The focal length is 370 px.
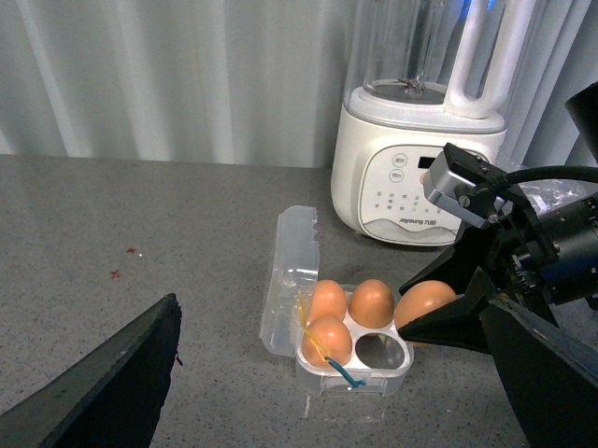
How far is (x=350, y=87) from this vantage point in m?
0.491

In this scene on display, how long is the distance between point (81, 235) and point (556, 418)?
1.822ft

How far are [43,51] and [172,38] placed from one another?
0.230 metres

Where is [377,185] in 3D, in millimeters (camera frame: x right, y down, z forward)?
(93, -53, 443)

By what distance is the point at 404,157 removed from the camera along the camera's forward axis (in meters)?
0.420

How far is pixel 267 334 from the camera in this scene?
28.1 cm

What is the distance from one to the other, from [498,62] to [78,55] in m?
0.650

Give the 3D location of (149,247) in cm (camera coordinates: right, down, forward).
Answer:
(-19.5, 2.4, 48.6)

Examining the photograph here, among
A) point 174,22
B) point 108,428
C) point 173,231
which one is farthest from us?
point 174,22

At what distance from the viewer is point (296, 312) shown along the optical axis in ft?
0.841

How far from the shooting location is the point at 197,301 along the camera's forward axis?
1.330 ft

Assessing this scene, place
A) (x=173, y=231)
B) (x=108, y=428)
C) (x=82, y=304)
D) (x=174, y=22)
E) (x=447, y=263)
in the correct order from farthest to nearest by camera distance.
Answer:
1. (x=174, y=22)
2. (x=173, y=231)
3. (x=82, y=304)
4. (x=447, y=263)
5. (x=108, y=428)

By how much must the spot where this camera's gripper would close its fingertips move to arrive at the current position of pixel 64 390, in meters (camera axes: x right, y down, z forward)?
(-0.050, 0.007, -0.037)

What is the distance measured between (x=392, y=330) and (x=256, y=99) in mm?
493

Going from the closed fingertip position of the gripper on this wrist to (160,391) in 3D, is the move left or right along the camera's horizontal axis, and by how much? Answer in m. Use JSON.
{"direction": "left", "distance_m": 0.042}

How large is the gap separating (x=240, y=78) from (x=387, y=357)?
531mm

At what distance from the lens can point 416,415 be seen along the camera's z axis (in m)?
0.303

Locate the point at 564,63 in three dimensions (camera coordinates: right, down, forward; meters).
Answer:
(0.444, -0.276, 0.616)

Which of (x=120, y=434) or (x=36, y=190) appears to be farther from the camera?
(x=36, y=190)

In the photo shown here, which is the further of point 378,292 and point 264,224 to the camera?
point 264,224

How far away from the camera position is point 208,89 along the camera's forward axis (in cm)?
66.0

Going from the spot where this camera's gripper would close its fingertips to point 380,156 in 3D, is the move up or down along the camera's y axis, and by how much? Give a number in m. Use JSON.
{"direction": "up", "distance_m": 0.105}

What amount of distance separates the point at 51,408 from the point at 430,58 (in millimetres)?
556

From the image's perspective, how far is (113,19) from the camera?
0.603 meters

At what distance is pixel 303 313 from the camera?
0.833ft

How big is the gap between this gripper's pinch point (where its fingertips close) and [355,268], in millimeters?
376

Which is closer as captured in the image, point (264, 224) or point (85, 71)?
point (264, 224)
